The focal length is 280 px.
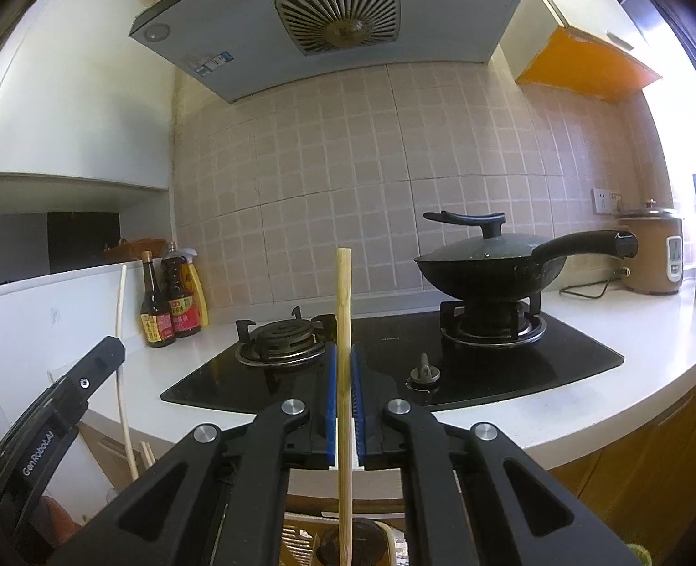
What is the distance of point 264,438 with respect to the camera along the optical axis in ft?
0.209

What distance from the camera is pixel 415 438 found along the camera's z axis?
6.6 cm

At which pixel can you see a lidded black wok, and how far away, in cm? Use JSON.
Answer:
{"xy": [486, 271], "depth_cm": 37.4}

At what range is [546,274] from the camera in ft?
1.165

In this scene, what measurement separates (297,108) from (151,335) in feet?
2.617

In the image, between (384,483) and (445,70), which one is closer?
(384,483)

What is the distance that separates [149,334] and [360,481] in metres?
0.700

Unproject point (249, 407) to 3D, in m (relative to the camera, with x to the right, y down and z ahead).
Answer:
(-0.134, 0.168, 0.338)

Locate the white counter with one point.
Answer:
[618,316]

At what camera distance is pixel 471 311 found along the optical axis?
496 mm

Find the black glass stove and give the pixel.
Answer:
(391, 353)

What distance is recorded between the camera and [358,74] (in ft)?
2.282

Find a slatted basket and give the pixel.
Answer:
[300, 536]

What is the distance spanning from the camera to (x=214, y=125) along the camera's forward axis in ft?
2.567

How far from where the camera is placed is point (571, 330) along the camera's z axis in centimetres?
39.1

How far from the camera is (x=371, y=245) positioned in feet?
2.541

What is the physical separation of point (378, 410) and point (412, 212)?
72.3cm

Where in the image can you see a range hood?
(327, 29)

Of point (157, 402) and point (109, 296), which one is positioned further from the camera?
point (109, 296)

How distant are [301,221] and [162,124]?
0.681 meters

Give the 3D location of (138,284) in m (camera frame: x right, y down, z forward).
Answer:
(-0.624, 0.004, 0.668)

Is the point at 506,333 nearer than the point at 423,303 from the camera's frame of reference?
Yes

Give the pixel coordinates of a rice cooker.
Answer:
(651, 252)
